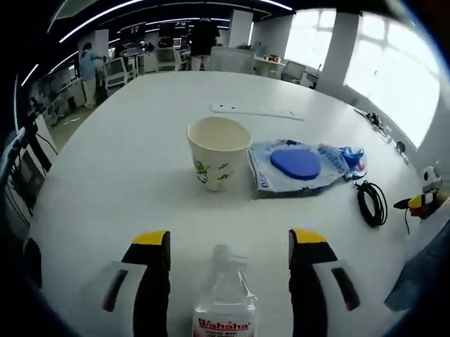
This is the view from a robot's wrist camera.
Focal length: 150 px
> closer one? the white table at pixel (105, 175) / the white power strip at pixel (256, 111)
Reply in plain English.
In the depth comparison of the white table at pixel (105, 175) and the white power strip at pixel (256, 111), the closer one is the white table.
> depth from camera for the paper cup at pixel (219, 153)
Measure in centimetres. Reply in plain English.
The z-distance from the camera to the paper cup at pixel (219, 153) is 14.5 cm.
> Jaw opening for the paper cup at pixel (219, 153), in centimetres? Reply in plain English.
The paper cup at pixel (219, 153) measures 6.2 cm across.
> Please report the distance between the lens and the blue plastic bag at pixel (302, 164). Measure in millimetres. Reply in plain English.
Measured from the camera, the blue plastic bag at pixel (302, 164) is 243 mm away.
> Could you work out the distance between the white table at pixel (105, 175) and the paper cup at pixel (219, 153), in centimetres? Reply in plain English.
The distance of the white table at pixel (105, 175) from the paper cup at pixel (219, 153) is about 21.0 cm.
